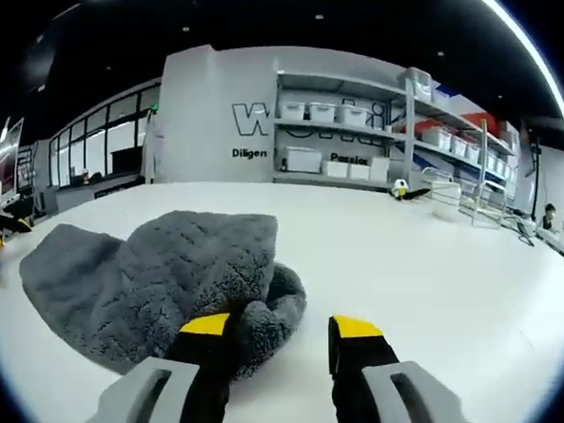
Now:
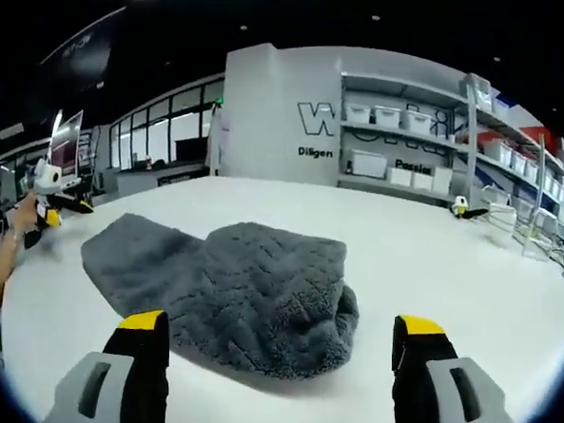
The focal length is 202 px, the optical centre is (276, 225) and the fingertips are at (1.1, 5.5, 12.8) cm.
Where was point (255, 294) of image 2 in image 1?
[176, 288]
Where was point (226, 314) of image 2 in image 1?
[146, 313]
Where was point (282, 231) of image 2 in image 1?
[205, 214]
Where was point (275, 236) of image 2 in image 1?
[197, 220]
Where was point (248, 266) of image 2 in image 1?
[169, 258]
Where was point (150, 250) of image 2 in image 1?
[81, 260]
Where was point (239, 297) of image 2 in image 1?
[159, 292]
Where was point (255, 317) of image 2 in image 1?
[178, 314]
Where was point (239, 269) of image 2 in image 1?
[159, 262]
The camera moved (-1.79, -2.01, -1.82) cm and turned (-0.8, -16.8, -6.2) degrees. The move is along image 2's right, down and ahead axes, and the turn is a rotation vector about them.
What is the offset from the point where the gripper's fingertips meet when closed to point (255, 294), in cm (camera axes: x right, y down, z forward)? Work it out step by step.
Same point in image 1: (176, 288)
Lens distortion: too large to triangulate
Depth by eye ≈ 15.6 cm
Right of the camera ≈ -1.7 cm
Down from the camera ≈ 5.6 cm
Offset = (right, down, depth) − fingertips = (-1.7, 5.6, 15.6) − (1.1, 5.5, 12.8) = (-2.8, 0.1, 2.8) cm
Between the fingers? no
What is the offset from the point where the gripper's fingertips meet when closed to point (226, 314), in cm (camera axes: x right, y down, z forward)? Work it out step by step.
Same point in image 1: (146, 313)
Lens distortion: too large to triangulate
Depth by eye ≈ 14.2 cm
Right of the camera ≈ -3.8 cm
Down from the camera ≈ 6.9 cm
Offset = (right, down, depth) − fingertips = (-3.8, 6.9, 14.2) − (1.1, 5.5, 12.8) = (-4.9, 1.4, 1.4) cm
Between the fingers? maybe
